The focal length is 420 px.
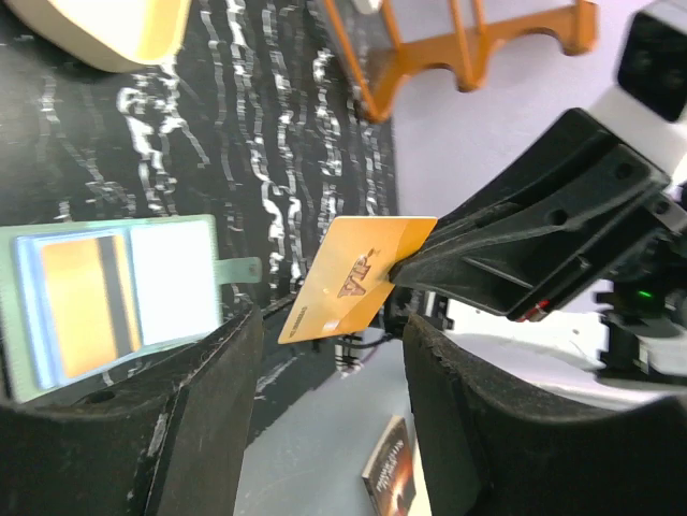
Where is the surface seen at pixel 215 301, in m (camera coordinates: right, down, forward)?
(-0.108, 0.036, 0.375)

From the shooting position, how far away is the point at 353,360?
0.637 m

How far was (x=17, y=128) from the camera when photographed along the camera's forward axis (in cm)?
24.6

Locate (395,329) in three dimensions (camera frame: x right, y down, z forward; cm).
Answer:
(7.7, 8.8, 54.7)

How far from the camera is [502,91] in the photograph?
703mm

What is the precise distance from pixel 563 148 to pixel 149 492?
0.216m

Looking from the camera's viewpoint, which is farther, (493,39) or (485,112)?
(485,112)

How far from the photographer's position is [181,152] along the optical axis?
0.352 metres

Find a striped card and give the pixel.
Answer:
[81, 306]

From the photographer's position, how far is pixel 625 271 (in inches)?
10.12

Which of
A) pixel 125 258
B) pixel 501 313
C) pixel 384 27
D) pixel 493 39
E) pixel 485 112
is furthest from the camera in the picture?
pixel 485 112

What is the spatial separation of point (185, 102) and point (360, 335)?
0.396 m

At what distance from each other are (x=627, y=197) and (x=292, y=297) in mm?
367

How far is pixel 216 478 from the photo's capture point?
0.088m

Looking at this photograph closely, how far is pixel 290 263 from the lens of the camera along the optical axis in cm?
49.4

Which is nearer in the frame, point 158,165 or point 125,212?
point 125,212

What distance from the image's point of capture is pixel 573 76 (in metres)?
0.652

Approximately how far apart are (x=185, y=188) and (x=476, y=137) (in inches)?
22.14
